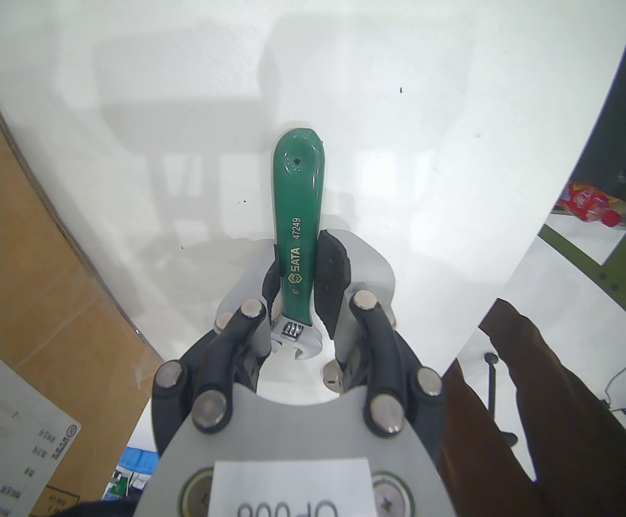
**Question:** Check which of pixel (398, 104) and pixel (84, 173) is farther from the camera.
**Answer:** It would be pixel (84, 173).

**Question:** How far into the scene is pixel (103, 178), counting from the camera?
**Answer:** I'd say 0.108 m.

**Question:** What's the distance from my viewpoint to the wrench at (297, 196)?
**Answer:** Its depth is about 0.100 m.

**Question:** What's farther from the viewpoint: pixel (348, 224) or pixel (233, 99)?
**Answer:** I'd go with pixel (348, 224).

**Question:** Which is closer: pixel (268, 267), pixel (529, 339)?
**Answer:** Pixel (268, 267) is nearer the lens.

**Question:** how far away is pixel (398, 104) from the wrench at (297, 196)
**Answer:** 0.051 m or so.

